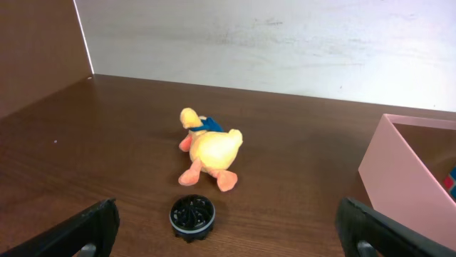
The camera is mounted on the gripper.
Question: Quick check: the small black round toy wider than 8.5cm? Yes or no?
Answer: No

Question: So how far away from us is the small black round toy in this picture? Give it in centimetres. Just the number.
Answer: 25.9

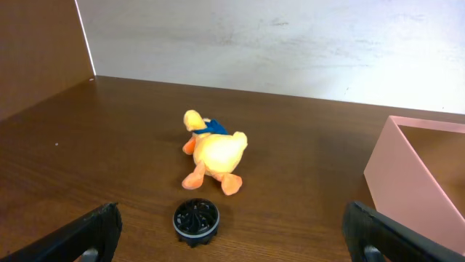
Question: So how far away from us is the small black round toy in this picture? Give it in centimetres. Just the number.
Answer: 25.9

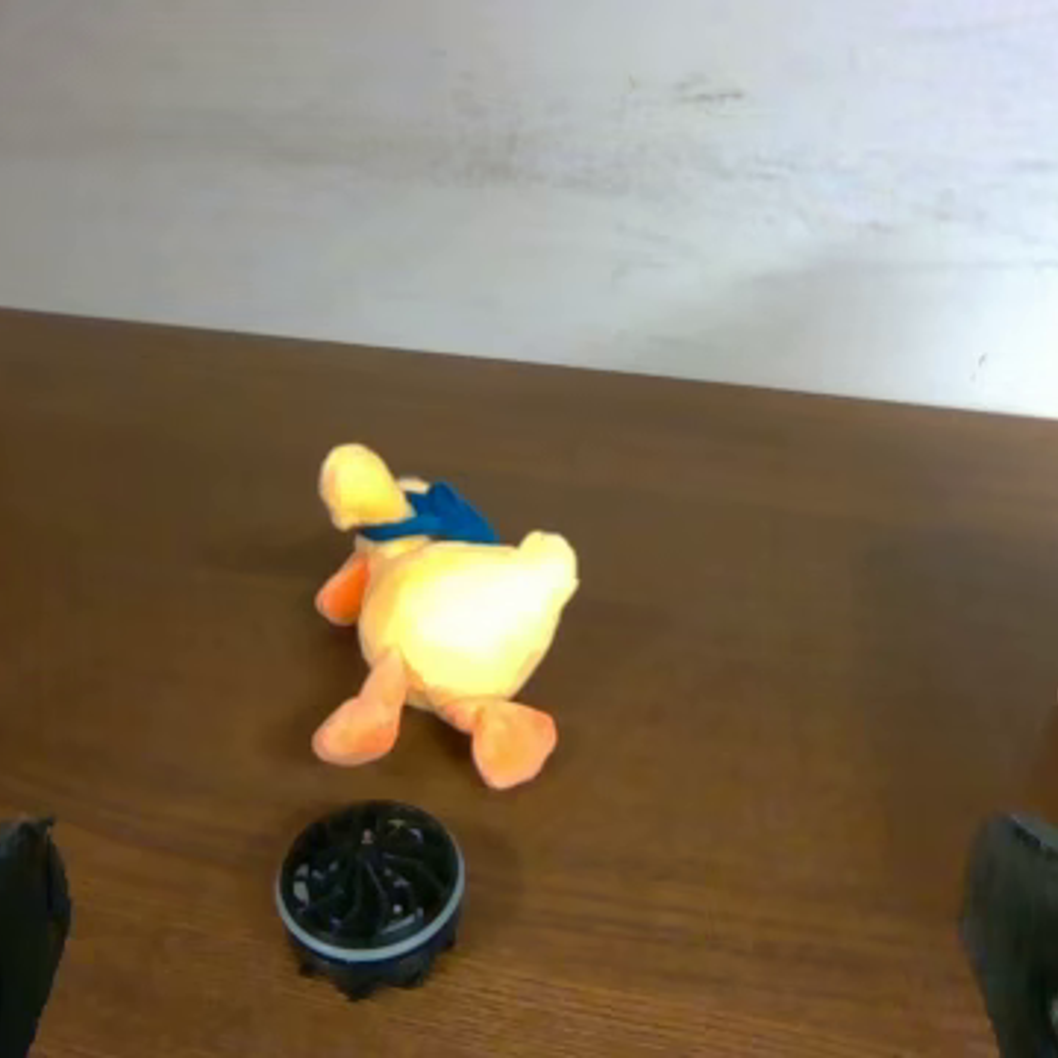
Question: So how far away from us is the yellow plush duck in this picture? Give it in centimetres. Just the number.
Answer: 32.3

